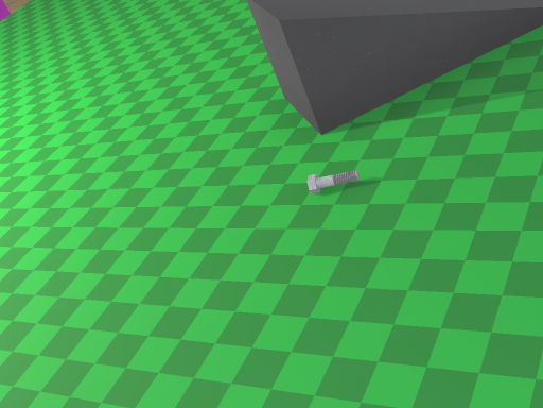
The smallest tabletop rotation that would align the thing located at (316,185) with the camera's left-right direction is 10°.
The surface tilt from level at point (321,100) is 90°.
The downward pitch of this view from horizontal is 31°.
